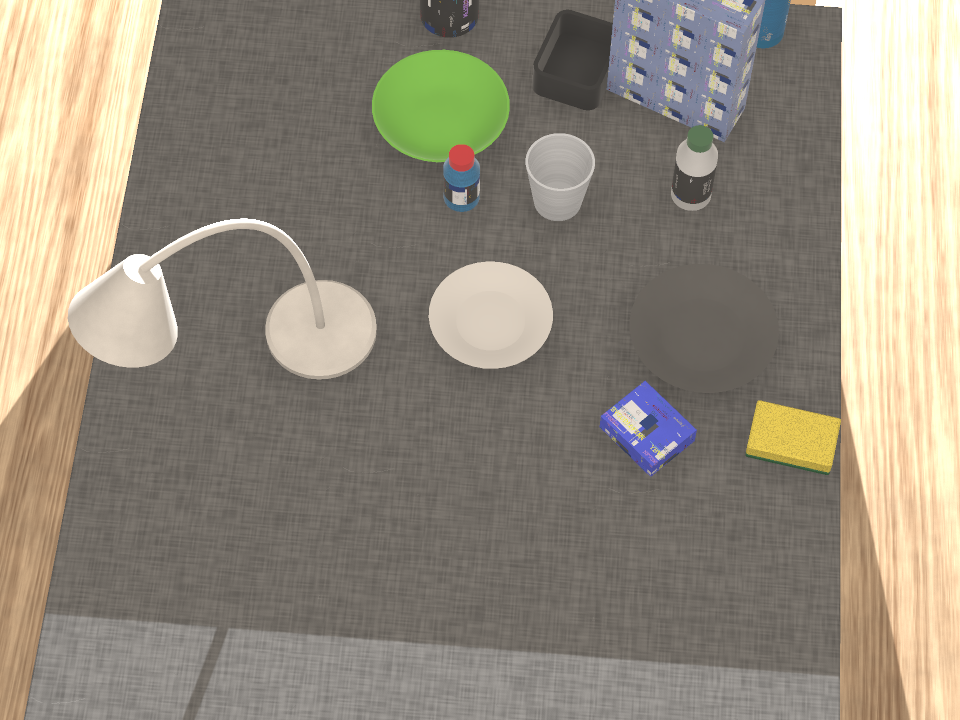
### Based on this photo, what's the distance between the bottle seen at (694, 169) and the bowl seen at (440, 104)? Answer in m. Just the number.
0.35

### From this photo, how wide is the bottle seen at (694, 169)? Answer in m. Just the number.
0.05

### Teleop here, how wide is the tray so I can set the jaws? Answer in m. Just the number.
0.09

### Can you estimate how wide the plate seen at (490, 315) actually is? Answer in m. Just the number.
0.14

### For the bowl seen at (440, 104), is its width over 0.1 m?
Yes

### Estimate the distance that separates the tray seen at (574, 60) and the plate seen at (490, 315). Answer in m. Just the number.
0.39

